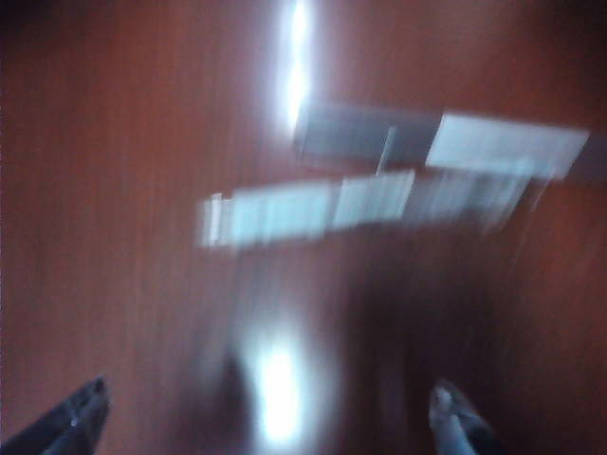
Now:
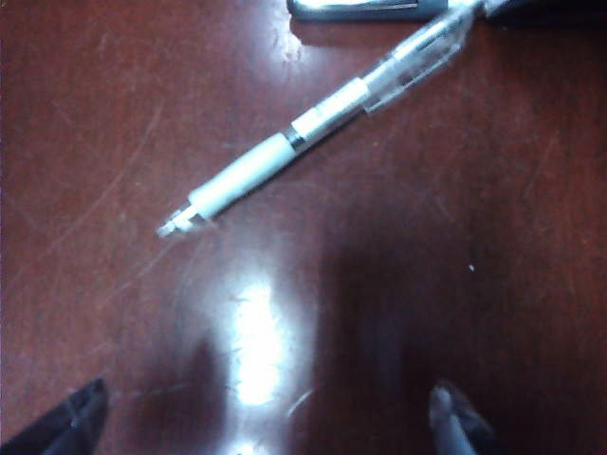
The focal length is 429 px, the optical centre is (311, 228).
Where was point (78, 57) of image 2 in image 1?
[101, 205]
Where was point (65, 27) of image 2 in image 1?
[90, 180]
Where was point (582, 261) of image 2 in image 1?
[553, 359]
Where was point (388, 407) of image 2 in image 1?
out of view
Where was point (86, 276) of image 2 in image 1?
hidden
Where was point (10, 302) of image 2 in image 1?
hidden
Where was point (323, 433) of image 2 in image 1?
out of view
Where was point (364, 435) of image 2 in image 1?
out of view
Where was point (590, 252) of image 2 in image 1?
[559, 351]
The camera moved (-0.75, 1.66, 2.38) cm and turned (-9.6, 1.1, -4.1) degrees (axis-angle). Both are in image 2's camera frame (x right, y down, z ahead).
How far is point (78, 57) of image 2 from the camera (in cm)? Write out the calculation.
In image 1: (101, 205)
Lens distortion: small
Corrected for the turn = (101, 205) rotated by (9.6, -1.1, 4.1) degrees = (90, 115)
Disparity in y = 115 - 57 = 58 px
Pixels from centre = 115 - 228 = -113 px
Depth = (focal length · move down - pixels from centre · move ahead) / disparity = (429 · 1.66 - (-113) · 2.38) / 58 = (712.14 - (-268.94)) / 58 = 981.08 / 58 = 16.9 cm
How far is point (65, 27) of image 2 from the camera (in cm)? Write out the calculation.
In image 1: (90, 180)
Lens distortion: small
Corrected for the turn = (90, 180) rotated by (9.6, -1.1, 4.1) degrees = (78, 87)
Disparity in y = 87 - 27 = 60 px
Pixels from centre = 87 - 228 = -141 px
Depth = (focal length · move down - pixels from centre · move ahead) / disparity = (429 · 1.66 - (-141) · 2.38) / 60 = (712.14 - (-335.58)) / 60 = 1047.72 / 60 = 17.5 cm
